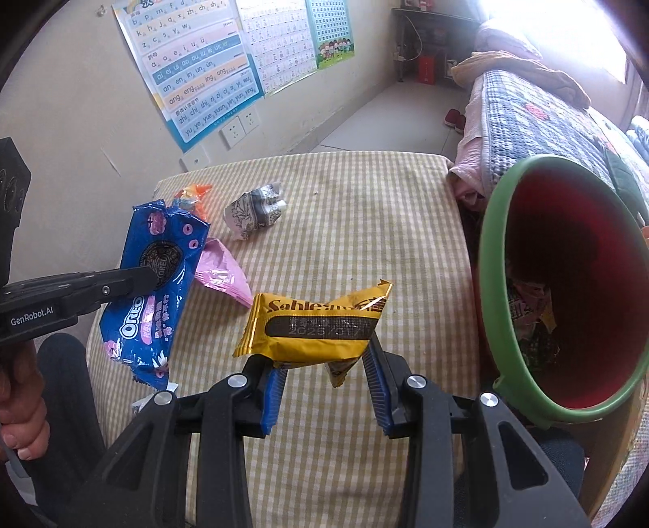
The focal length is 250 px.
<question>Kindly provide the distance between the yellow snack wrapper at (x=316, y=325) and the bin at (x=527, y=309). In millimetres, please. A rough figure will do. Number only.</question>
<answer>316</answer>
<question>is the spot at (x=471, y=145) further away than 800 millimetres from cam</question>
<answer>no</answer>
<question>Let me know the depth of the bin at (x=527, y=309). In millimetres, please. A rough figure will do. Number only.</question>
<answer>247</answer>
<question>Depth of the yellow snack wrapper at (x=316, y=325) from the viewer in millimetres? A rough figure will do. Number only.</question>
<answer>90</answer>
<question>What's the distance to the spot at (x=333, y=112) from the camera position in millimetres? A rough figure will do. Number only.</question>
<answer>1167</answer>
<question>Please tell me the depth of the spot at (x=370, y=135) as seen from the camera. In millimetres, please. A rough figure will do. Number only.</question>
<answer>1165</answer>
